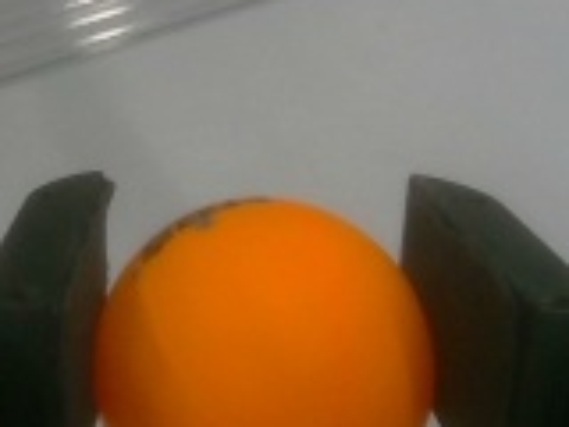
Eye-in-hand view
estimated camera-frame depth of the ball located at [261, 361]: 6.7 cm.
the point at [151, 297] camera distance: 7.3 cm.
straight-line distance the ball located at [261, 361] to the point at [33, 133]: 19.3 cm.
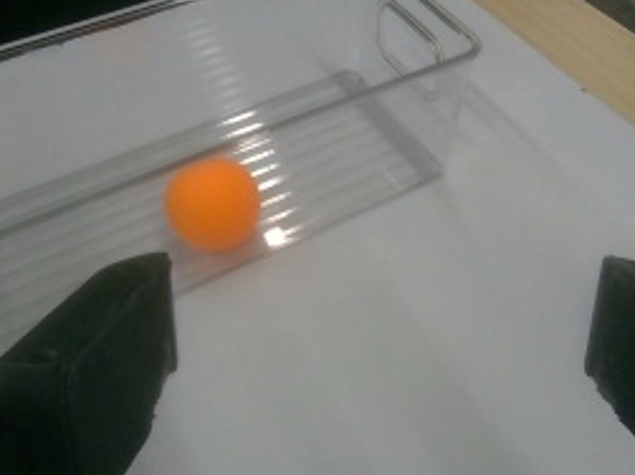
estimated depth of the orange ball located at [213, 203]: 21.3 cm.
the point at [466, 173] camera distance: 27.6 cm.
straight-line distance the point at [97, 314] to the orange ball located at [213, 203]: 15.4 cm.
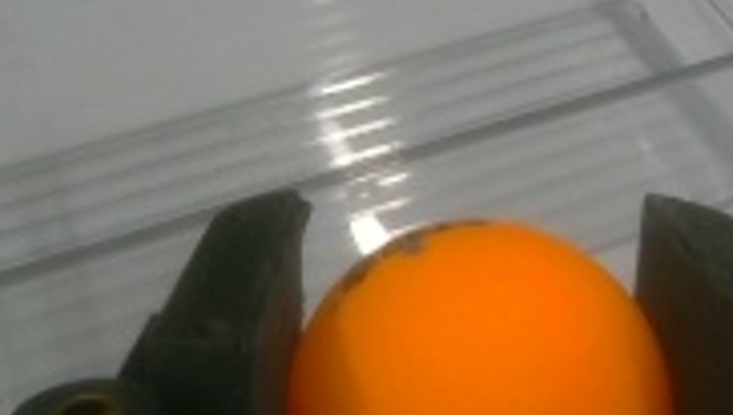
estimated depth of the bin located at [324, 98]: 28.9 cm.
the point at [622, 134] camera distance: 20.8 cm.
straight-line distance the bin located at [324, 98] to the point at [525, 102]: 6.7 cm.
